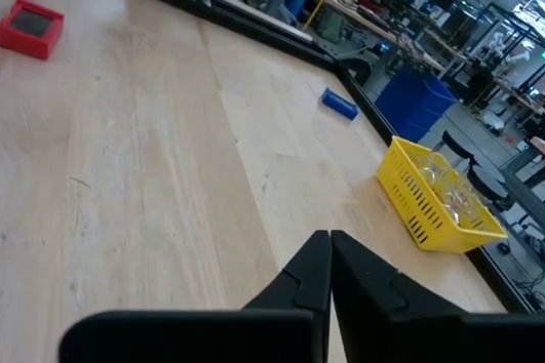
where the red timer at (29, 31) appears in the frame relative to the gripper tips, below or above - Above.
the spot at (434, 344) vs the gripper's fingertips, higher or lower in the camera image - Lower.
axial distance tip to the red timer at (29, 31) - 20.0 cm.
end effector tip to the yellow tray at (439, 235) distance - 29.4 cm.
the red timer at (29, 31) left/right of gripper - Left.
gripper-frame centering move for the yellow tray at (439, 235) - Right by 14.4 cm, down by 12.4 cm.
